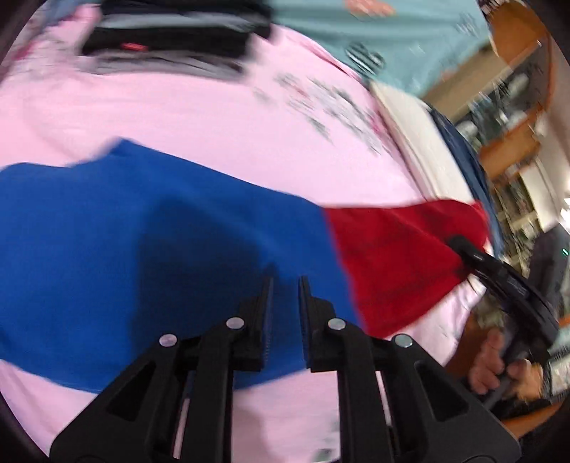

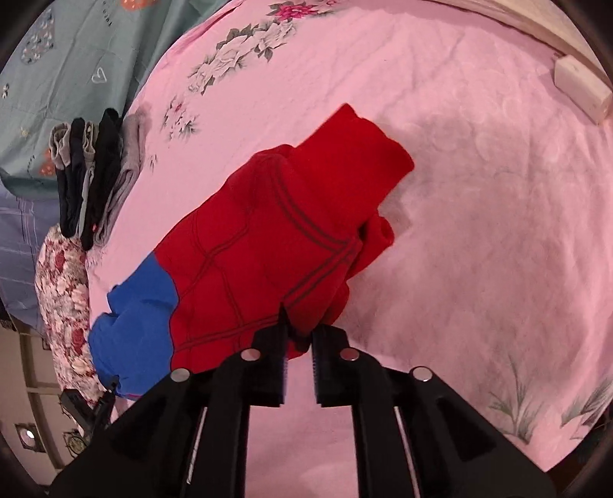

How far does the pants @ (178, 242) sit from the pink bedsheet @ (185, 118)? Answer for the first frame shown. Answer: around 6.1 inches
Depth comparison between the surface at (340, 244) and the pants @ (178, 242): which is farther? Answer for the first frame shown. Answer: the surface at (340, 244)
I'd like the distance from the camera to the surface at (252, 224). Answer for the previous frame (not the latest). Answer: around 7.0 inches
